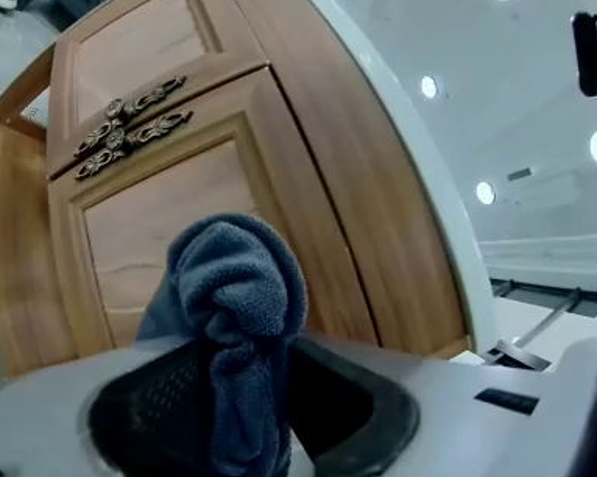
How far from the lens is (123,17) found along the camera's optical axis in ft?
0.606

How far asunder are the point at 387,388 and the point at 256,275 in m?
0.057

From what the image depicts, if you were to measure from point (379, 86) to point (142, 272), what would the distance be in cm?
26.6

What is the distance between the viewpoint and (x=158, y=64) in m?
0.183

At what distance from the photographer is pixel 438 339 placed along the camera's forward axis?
17.9cm

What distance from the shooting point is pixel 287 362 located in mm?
95

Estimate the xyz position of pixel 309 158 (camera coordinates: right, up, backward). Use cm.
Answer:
(1.0, 6.3, -17.9)

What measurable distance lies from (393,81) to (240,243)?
0.645 feet

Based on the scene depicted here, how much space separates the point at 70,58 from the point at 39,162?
0.340m

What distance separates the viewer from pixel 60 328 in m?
0.322

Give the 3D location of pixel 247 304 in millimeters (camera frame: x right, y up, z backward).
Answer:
(-18, -24, -84)

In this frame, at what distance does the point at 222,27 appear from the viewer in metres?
0.180

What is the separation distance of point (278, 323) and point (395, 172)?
150 millimetres

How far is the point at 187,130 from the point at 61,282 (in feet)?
0.687

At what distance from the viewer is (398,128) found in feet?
0.585

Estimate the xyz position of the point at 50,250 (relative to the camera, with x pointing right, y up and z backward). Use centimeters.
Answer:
(-53.0, -4.3, -34.2)

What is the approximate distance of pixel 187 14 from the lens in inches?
7.30

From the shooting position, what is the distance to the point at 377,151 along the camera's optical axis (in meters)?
0.181
